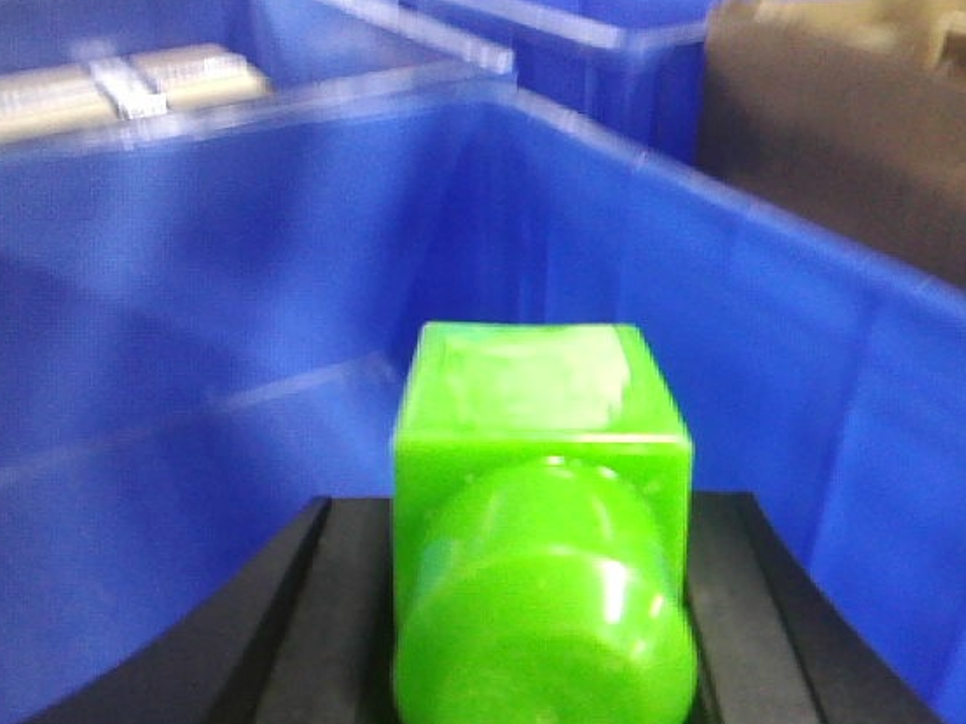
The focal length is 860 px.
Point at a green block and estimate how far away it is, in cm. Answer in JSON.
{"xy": [545, 649], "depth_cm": 7.6}
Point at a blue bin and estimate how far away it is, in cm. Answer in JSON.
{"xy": [205, 305], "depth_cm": 43.3}
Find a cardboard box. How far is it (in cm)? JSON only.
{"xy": [860, 107], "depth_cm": 48.9}
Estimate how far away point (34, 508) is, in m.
0.41
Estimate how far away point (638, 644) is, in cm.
7.6
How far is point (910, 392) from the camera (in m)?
0.30
